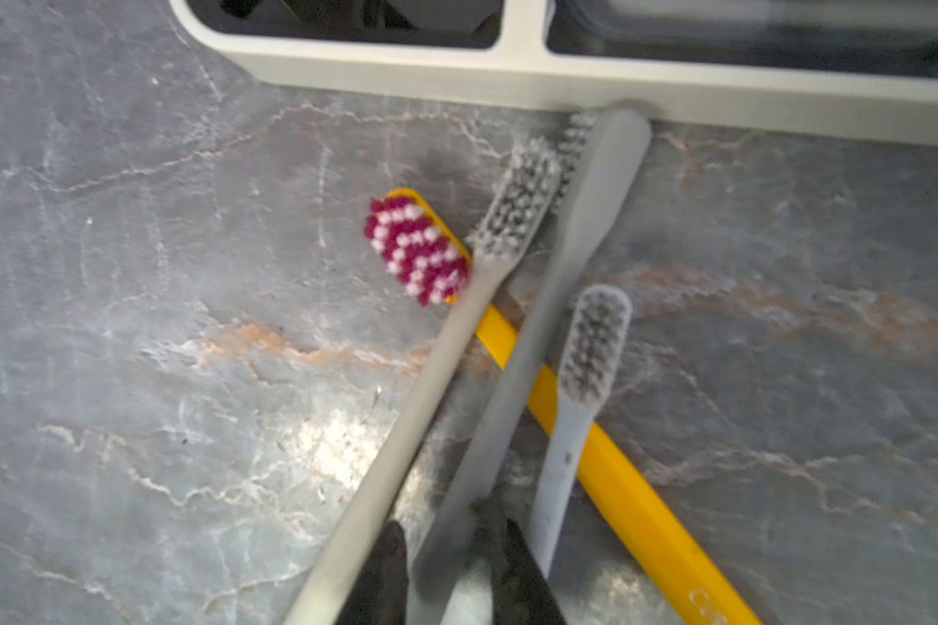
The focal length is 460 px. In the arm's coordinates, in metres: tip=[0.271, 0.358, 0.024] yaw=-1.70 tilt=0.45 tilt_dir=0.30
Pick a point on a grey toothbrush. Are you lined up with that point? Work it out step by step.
Grey toothbrush: at (621, 134)
Going straight down, the gripper lands at: (452, 536)
Error right in the picture: about 0.033 m
Error up in the picture: about 0.080 m
Picture right, in the arm's axes = (cos(yaw), sin(yaw)) = (cos(-1.70), sin(-1.70)) = (-0.129, -0.992)
Picture up, in the arm's axes = (-sin(yaw), cos(yaw)) = (0.992, -0.129)
Move = error right * picture right + error up * picture up = 0.033 * (-0.129, -0.992) + 0.080 * (0.992, -0.129) = (0.075, -0.043) m
New position = tip + move = (0.271, 0.358) + (0.075, -0.043) = (0.346, 0.315) m
Distance to move = sqrt(0.075^2 + (-0.043)^2) = 0.086 m
Lined up (within 0.02 m)? 0.086 >= 0.02, so no
